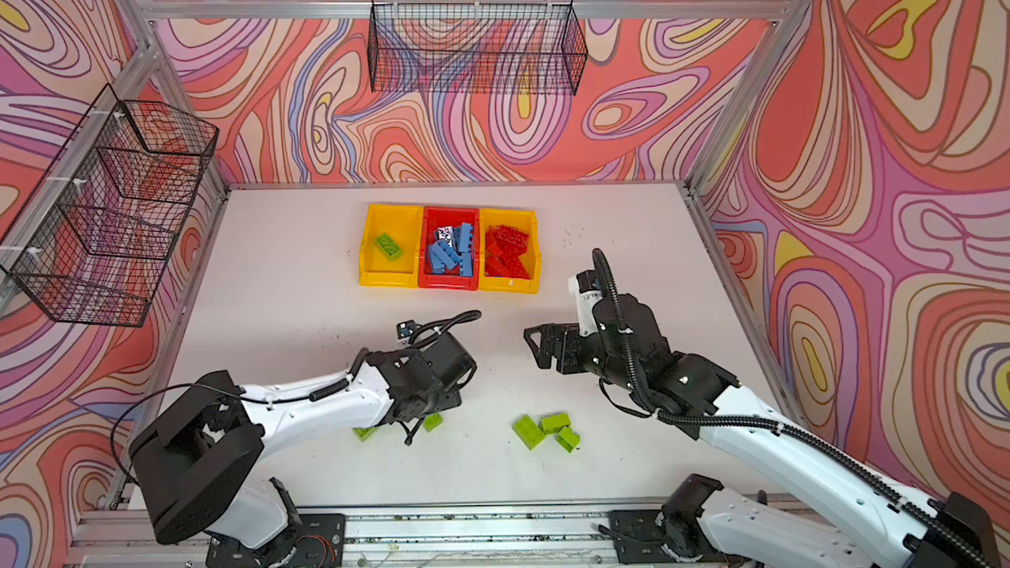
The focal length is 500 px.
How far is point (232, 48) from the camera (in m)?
1.010
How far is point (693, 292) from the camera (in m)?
1.049
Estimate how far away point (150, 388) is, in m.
0.954
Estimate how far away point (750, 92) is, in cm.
106.9
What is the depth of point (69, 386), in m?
0.761
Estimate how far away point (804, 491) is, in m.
0.473
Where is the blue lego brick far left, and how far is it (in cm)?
(442, 255), 103.8 cm
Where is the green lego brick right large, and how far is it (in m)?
(526, 428), 0.846 m
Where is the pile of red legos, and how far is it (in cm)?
(506, 245), 108.7 cm
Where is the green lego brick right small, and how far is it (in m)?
(548, 423), 0.842 m
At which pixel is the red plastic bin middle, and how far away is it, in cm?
(433, 217), 106.9 cm
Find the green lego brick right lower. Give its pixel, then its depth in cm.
(567, 438), 82.5 cm
